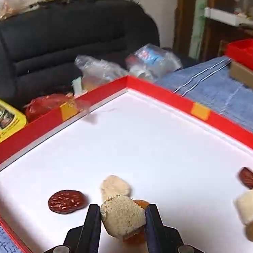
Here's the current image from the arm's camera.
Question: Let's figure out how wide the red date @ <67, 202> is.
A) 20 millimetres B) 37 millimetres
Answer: A) 20 millimetres

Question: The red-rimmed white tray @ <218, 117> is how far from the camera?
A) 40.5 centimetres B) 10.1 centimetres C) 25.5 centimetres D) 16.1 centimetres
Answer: C) 25.5 centimetres

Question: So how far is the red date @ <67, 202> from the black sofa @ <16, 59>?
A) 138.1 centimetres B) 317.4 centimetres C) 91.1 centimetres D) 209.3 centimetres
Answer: C) 91.1 centimetres

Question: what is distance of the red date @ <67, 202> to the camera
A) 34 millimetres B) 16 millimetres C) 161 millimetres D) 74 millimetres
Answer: C) 161 millimetres

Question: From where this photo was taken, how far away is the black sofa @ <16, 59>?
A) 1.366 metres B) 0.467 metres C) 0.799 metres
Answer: C) 0.799 metres

